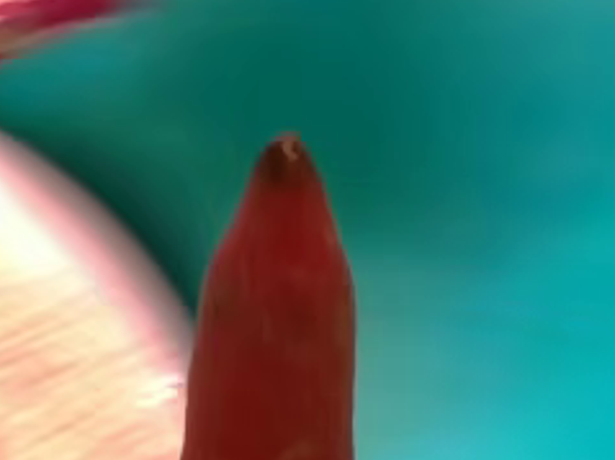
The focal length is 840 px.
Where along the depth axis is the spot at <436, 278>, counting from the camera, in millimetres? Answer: about 194 mm
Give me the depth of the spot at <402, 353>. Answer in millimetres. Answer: about 201 mm
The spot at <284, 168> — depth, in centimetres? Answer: about 9.3 cm
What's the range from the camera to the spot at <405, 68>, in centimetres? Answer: about 17.9 cm
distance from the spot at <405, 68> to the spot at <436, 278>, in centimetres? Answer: about 4.9 cm
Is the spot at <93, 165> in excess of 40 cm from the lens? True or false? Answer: false
